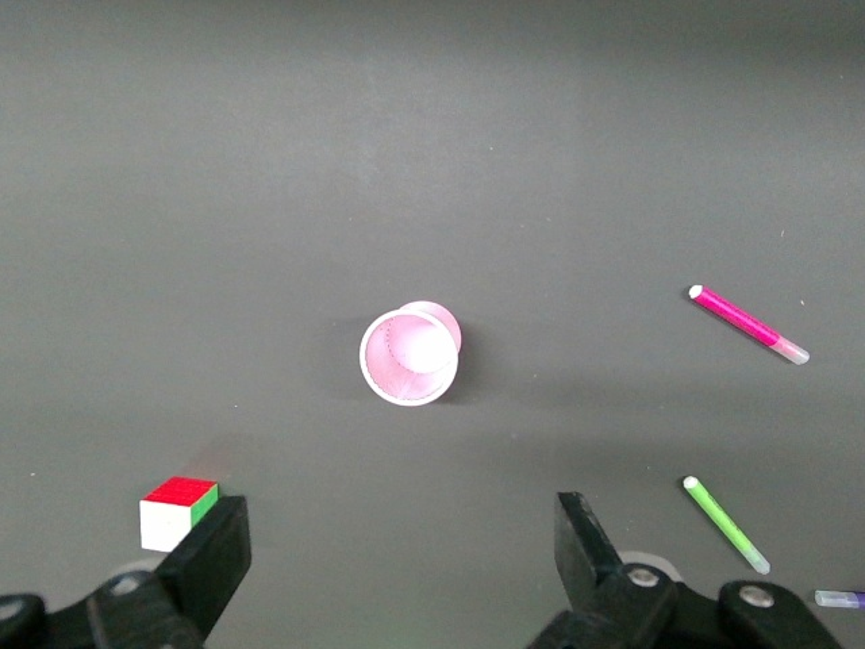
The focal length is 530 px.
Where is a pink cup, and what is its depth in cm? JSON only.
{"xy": [410, 348], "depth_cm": 56.6}
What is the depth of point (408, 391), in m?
0.506
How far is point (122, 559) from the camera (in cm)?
66.7
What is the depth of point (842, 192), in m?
0.493
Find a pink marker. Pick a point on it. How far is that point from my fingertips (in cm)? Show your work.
Where the fingertips would meet: at (403, 528), depth ~ 16.4 cm
Pink marker: at (704, 296), depth ~ 51.6 cm
Ahead = object depth - fingertip depth = 51.6 - 16.4 = 35.2 cm
Right of the fingertips ~ 27.6 cm
Down from the fingertips ~ -9.5 cm
Distance = sqrt(ahead**2 + right**2 + down**2) = sqrt(35.2**2 + 27.6**2 + (-9.5)**2) = 45.7 cm
